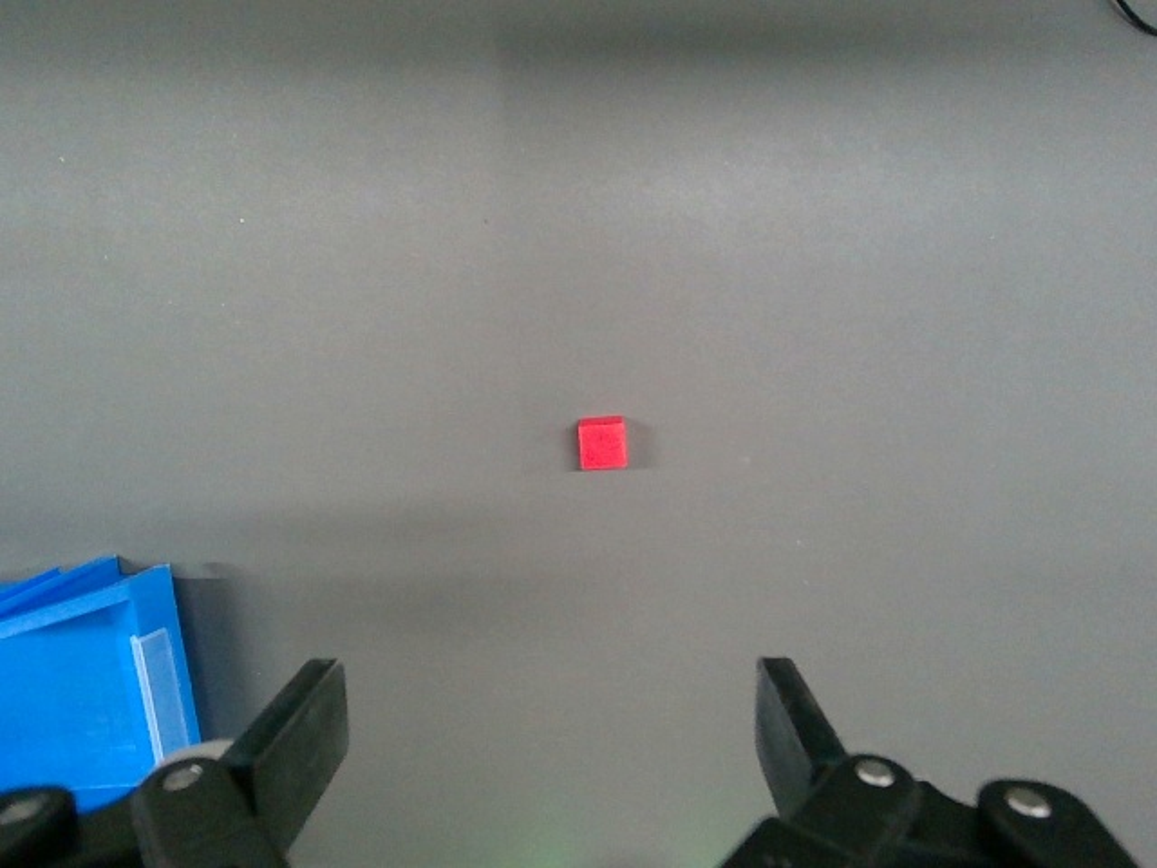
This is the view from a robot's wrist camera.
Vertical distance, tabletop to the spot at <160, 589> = 4.2 cm
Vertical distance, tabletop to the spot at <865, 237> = 0.0 cm
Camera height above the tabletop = 57.9 cm
